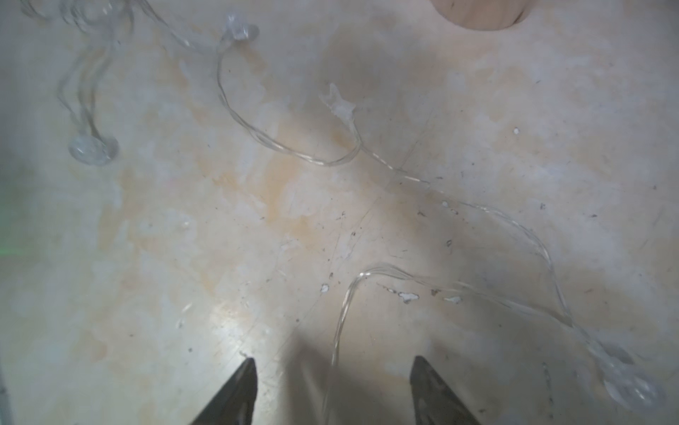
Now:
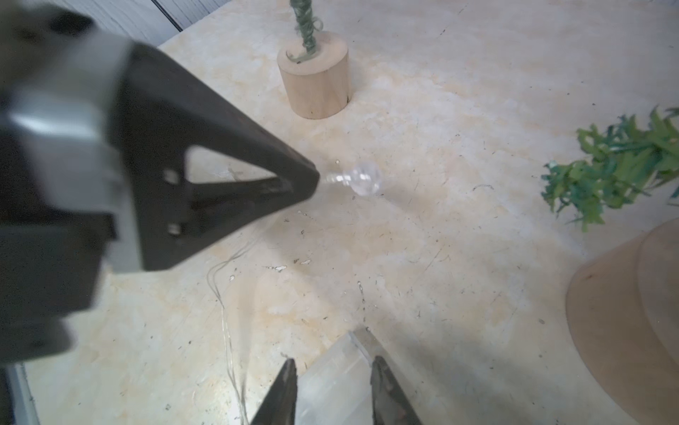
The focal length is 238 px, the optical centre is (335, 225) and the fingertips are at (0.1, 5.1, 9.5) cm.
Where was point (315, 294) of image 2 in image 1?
[466, 362]
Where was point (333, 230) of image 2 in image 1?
[503, 255]
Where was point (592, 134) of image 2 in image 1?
out of view
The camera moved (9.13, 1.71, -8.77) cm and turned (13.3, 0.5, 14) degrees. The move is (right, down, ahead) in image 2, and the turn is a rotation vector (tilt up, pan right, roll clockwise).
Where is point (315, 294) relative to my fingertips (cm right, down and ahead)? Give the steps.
Same point in image 1: (466, 362)
Lens distortion: small
With the camera's turn undone = (466, 362) rotated by (-13.3, -0.5, -14) degrees = (526, 402)
Shift in x = 526 − 315 = 211 px
Pixels from centre = 526 − 335 = 191 px
Depth = (focal length × move right − pixels from centre × move ahead) / shift = (238 × 9.13 − 191 × (-8.77)) / 211 = (2172.94 − (-1675.07)) / 211 = 3848.01 / 211 = 18.2 cm
Right of the camera ≈ -1.5 cm
Down from the camera ≈ 4.9 cm
From the fingertips = (right, down, depth) − fingertips = (-1.5, 4.9, 18.2) − (0.1, 5.1, 9.5) = (-1.6, -0.2, 8.7) cm
Between the fingers? no
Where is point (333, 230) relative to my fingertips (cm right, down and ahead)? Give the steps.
Same point in image 1: (503, 255)
Lens distortion: small
With the camera's turn undone = (503, 255) rotated by (-13.3, -0.5, -14) degrees = (515, 269)
Shift in x = 515 − 333 = 182 px
Pixels from centre = 515 − 335 = 180 px
Depth = (focal length × move right − pixels from centre × move ahead) / shift = (238 × 9.13 − 180 × (-8.77)) / 182 = (2172.94 − (-1578.6)) / 182 = 3751.54 / 182 = 20.6 cm
Right of the camera = (x − centre x) × depth / focal length = (333 − 335) × 20.6 / 238 = -0.2 cm
Down from the camera = (y − centre y) × depth / focal length = (230 − 225) × 20.6 / 238 = 0.4 cm
From the fingertips = (right, down, depth) − fingertips = (-0.2, 0.4, 20.6) − (0.1, 5.1, 9.5) = (-0.3, -4.7, 11.1) cm
Between the fingers? no
